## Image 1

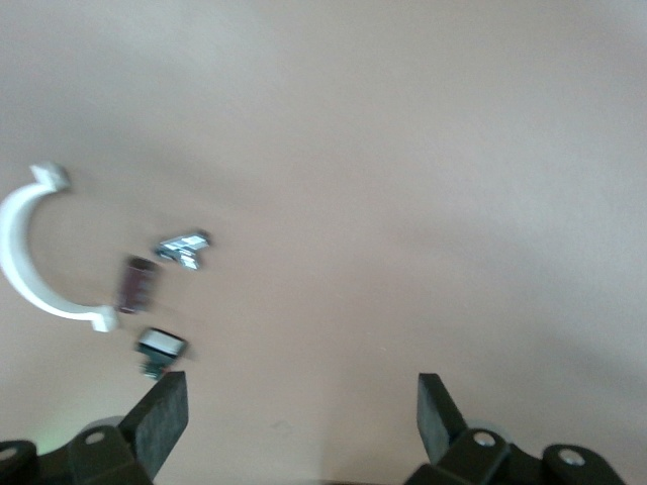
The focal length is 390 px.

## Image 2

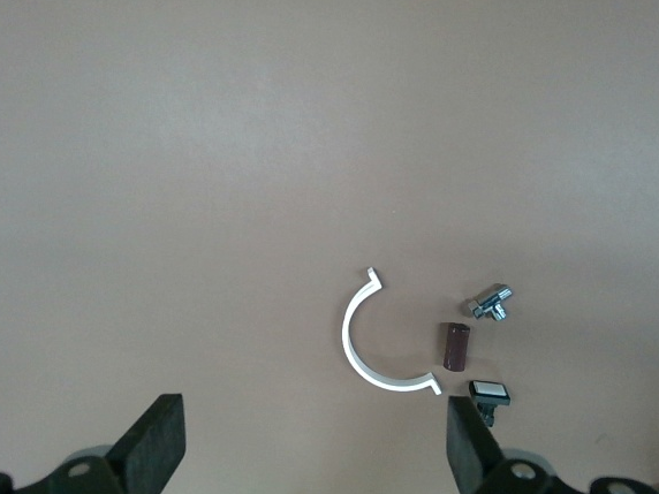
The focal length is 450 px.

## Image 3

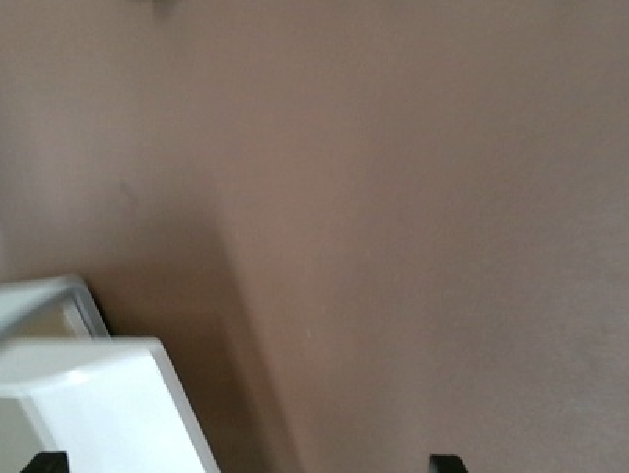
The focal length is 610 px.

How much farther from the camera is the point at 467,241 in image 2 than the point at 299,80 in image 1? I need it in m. 0.202 metres
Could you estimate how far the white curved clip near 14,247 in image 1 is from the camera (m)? 0.451 metres
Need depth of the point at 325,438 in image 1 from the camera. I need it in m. 0.514 metres
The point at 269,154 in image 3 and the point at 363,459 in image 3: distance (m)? 0.239 metres
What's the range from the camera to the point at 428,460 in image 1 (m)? 0.517 metres
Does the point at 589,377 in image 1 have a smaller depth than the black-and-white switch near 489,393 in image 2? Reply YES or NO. YES
